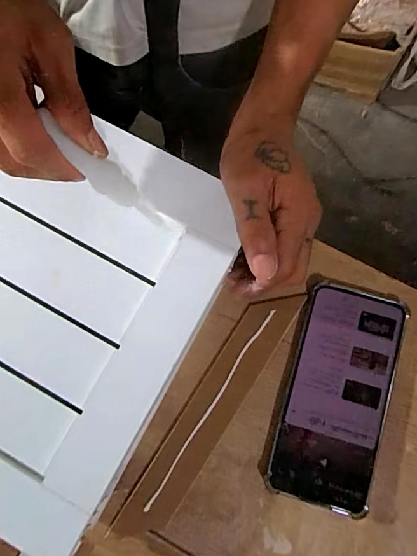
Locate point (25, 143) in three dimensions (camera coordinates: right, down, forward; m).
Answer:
(-0.089, -0.065, 0.194)

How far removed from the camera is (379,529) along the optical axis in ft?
0.999

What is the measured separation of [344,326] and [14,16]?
286 mm

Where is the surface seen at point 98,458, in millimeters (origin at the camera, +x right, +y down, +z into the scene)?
(-71, 117, 259)

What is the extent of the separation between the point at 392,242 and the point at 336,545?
1217mm

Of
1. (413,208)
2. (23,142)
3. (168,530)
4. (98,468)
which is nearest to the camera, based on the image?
(23,142)

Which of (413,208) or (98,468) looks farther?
(413,208)

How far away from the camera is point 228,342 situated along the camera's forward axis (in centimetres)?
32.6

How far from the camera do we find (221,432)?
31.2cm

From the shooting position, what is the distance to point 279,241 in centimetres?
27.0

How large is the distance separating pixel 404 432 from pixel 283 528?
0.120 metres

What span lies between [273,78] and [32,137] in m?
0.166

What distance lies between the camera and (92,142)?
22.6cm

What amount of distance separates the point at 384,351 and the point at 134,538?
239mm

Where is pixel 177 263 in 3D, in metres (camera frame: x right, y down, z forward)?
(-0.021, -0.010, 0.277)

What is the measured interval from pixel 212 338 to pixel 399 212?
1.239 metres

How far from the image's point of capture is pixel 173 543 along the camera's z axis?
11.88 inches

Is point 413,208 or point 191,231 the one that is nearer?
point 191,231

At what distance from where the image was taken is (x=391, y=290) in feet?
1.073

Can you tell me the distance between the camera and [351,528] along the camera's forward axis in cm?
30.6

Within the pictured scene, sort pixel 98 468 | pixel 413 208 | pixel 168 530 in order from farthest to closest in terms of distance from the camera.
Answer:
1. pixel 413 208
2. pixel 168 530
3. pixel 98 468

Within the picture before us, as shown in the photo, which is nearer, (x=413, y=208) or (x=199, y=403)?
(x=199, y=403)

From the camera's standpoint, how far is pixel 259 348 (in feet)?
1.049
